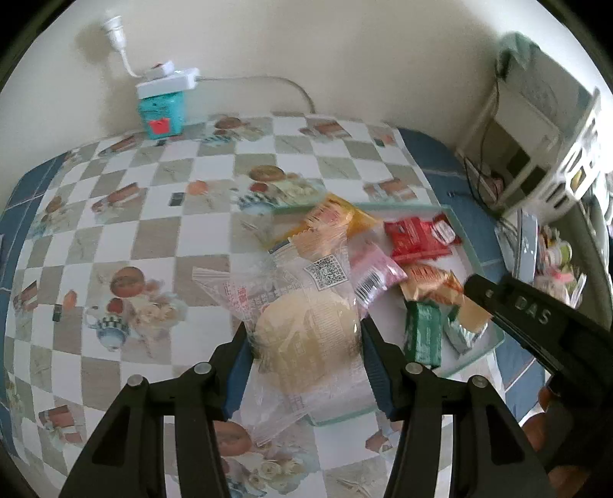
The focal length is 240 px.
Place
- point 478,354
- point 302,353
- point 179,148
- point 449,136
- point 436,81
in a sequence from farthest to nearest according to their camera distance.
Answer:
point 449,136 > point 436,81 > point 179,148 > point 478,354 > point 302,353

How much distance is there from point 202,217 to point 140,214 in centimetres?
9.7

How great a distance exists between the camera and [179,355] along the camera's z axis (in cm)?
19.6

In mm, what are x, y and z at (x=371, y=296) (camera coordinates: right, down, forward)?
(59, 30, 205)

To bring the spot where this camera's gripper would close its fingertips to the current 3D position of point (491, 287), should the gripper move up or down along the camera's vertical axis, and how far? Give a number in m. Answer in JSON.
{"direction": "up", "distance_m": 0.019}

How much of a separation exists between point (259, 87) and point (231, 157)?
0.182 m

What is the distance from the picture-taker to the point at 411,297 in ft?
0.747

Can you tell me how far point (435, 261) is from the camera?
0.991 ft

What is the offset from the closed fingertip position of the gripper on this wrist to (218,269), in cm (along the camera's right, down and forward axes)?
(-9.5, -2.8, 11.6)

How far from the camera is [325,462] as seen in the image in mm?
167

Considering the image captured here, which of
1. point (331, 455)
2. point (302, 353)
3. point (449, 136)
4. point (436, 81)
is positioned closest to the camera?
point (302, 353)

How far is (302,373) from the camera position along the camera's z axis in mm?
100

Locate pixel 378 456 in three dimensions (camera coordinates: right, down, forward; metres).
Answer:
(0.075, 0.198, 0.172)

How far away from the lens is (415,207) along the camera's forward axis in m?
0.313

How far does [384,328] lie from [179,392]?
0.743ft

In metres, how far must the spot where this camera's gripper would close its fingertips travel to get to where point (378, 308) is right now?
0.150

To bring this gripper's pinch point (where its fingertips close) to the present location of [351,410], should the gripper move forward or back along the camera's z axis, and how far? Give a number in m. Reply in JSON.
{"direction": "forward", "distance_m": 0.068}

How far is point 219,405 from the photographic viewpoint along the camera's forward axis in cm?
6.1

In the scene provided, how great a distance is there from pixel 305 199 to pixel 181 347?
239mm

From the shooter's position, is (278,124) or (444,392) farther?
(278,124)

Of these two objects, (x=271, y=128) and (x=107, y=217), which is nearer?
(x=107, y=217)

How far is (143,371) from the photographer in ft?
0.587

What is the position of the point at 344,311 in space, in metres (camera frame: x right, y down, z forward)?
(0.017, 0.022, 0.104)

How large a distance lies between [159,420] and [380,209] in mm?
317

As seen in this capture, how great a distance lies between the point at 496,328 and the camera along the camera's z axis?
24.8cm

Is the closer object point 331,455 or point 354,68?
point 331,455

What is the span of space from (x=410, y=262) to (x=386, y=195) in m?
0.143
